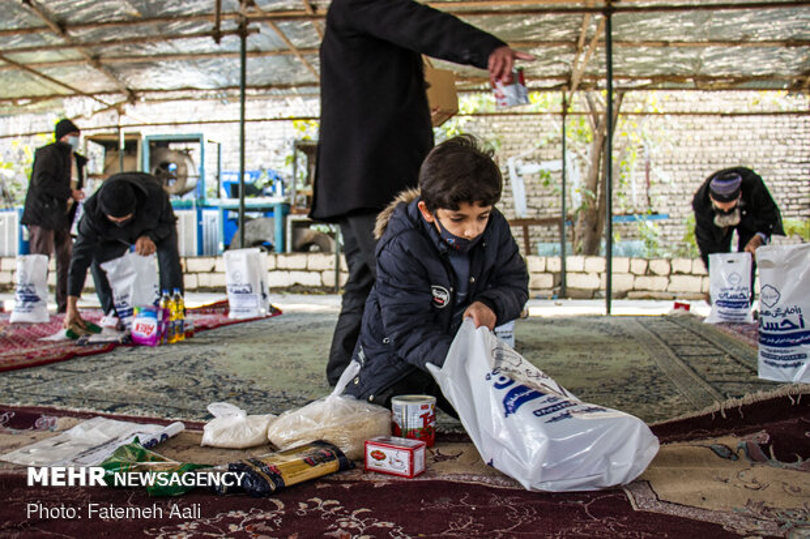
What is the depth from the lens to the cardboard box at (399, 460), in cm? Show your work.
Opposite edges: (364, 452), (426, 461)
Actual size parallel to the image plane: about 14.9 cm
Apparent size = sqrt((426 - 364)^2 + (461 - 452)^2) = 63 px
Focal length: about 670 px
Distance = focal length * actual size / apparent size = 670 * 14.9 / 63 = 158.5 cm
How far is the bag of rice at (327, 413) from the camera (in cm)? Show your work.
Opposite edges: (267, 439), (359, 370)
Actual size parallel to the image plane: about 30.7 cm
Apparent size = sqrt((359 - 267)^2 + (439 - 370)^2) = 115 px
Distance = focal length * actual size / apparent size = 670 * 30.7 / 115 = 178.9 cm
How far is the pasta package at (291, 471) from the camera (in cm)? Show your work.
Opposite edges: (216, 489), (346, 455)
Actual size parallel to the image plane: about 30.1 cm
Apparent size = sqrt((346 - 216)^2 + (489 - 455)^2) = 134 px
Distance = focal length * actual size / apparent size = 670 * 30.1 / 134 = 150.5 cm
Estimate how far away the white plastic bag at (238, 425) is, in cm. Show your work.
Opposite edges: (204, 425), (269, 425)
Actual size parallel to the image plane: about 18.0 cm
Apparent size = 269 - 204 = 65 px
Distance = focal length * actual size / apparent size = 670 * 18.0 / 65 = 185.5 cm
